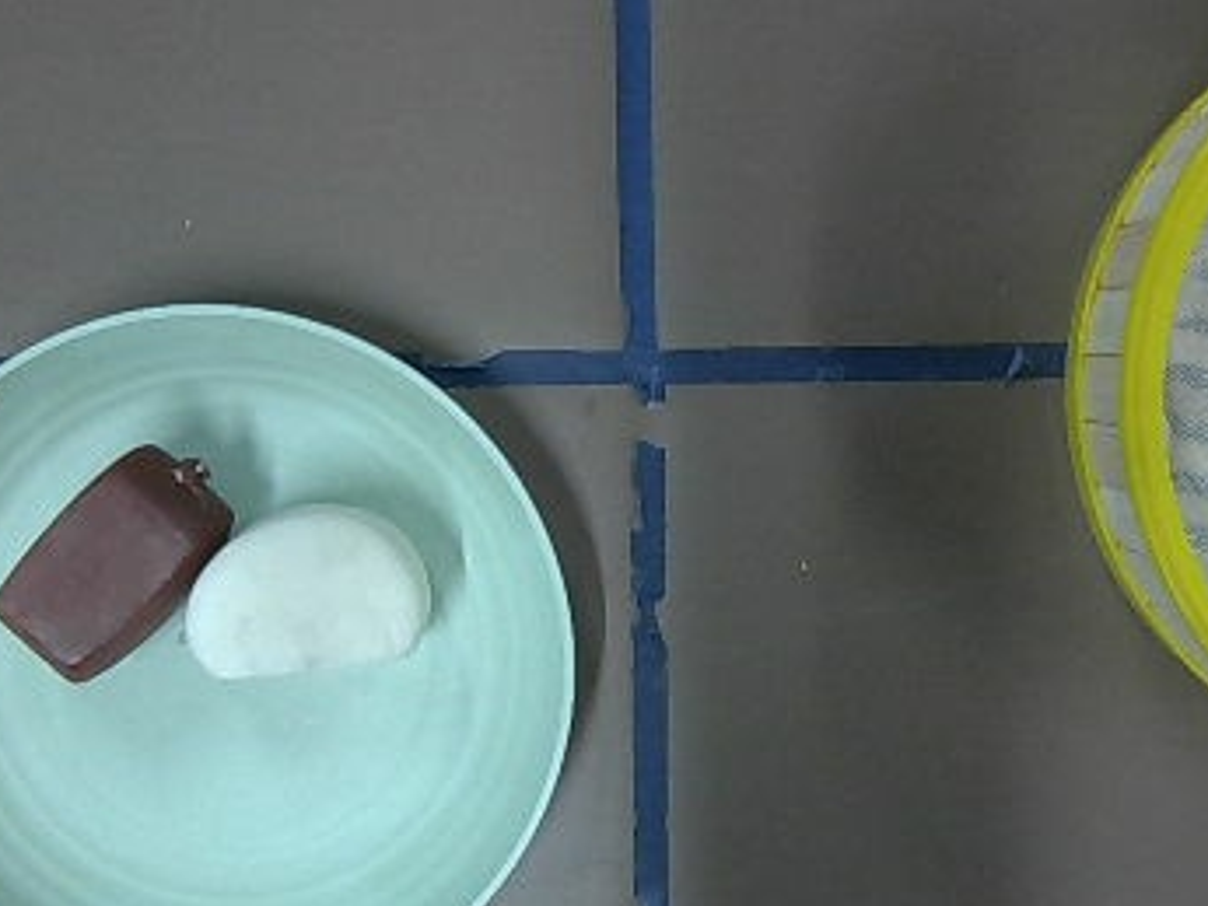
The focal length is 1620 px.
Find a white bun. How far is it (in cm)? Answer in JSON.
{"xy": [309, 592], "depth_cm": 43.2}
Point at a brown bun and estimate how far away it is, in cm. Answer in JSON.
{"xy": [113, 568], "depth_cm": 42.9}
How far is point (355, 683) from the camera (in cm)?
47.1
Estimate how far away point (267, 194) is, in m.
0.466
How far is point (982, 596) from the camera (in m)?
0.472
